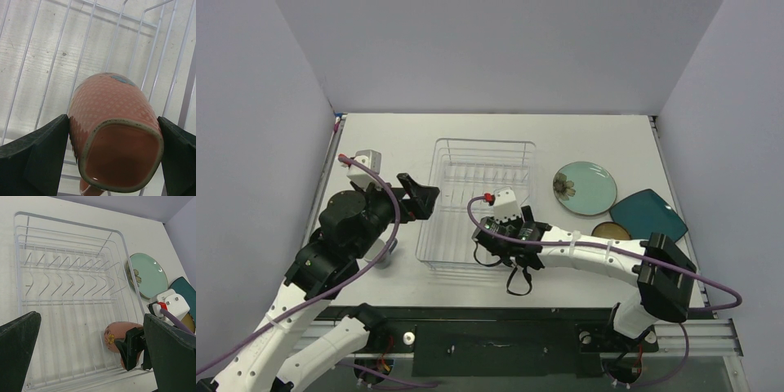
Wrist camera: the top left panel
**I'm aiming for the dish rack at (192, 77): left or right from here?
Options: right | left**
right

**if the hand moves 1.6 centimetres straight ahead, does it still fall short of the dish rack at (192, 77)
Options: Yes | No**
Yes

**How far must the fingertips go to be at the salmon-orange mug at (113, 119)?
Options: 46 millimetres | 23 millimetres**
46 millimetres

